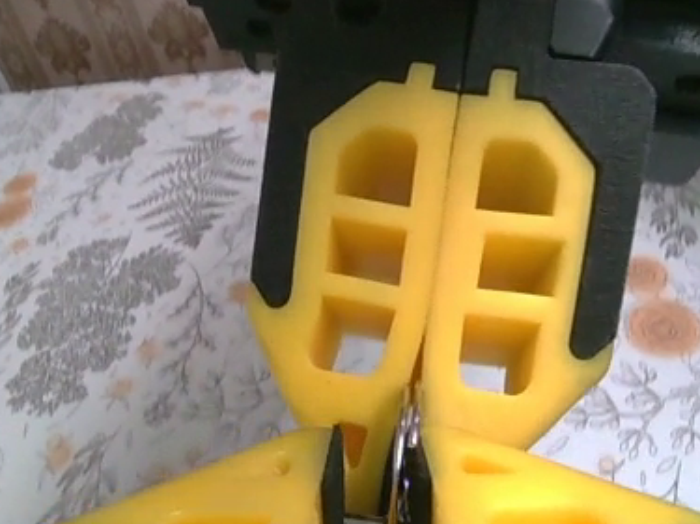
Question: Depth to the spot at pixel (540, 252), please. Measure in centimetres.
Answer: 10.0 centimetres

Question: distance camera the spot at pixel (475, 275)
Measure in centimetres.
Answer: 9.8 centimetres

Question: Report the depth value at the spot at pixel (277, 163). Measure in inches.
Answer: 4.0 inches

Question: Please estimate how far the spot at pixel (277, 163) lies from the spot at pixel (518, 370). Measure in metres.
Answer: 0.045 metres

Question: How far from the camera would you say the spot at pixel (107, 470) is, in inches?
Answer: 15.2 inches

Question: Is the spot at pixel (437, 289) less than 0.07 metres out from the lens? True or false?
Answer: False

